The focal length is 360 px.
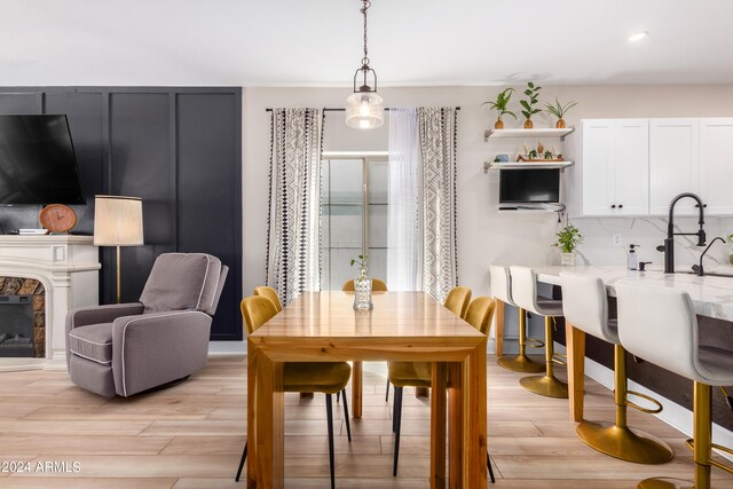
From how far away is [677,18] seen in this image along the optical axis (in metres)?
2.68

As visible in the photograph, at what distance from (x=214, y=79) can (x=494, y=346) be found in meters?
3.96

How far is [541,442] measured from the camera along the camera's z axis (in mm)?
2061

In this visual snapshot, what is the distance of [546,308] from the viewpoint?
9.23 feet

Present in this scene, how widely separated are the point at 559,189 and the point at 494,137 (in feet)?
2.80

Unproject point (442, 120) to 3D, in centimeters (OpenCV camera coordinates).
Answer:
(79, -129, 375)

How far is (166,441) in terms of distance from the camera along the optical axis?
2078mm

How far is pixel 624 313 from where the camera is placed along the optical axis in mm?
1632

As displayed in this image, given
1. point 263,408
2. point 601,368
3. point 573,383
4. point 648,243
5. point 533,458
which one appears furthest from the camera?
point 648,243

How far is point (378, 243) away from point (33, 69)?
3758mm

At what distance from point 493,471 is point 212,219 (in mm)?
3313

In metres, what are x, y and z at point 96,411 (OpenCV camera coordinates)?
(-1.83, 1.14, 2.45)

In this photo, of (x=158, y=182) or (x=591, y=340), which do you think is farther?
(x=158, y=182)

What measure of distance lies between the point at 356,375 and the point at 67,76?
4051 mm

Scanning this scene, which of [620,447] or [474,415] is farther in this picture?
[620,447]

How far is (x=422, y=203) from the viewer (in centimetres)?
374

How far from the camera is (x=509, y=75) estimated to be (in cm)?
357

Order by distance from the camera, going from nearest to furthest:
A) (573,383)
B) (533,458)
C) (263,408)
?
(263,408), (533,458), (573,383)

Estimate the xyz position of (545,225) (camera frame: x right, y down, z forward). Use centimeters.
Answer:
(189, -21, 380)

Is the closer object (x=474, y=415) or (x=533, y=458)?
(x=474, y=415)

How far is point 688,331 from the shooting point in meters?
1.33

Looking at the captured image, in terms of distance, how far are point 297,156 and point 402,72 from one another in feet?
4.37

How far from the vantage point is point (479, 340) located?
135 centimetres
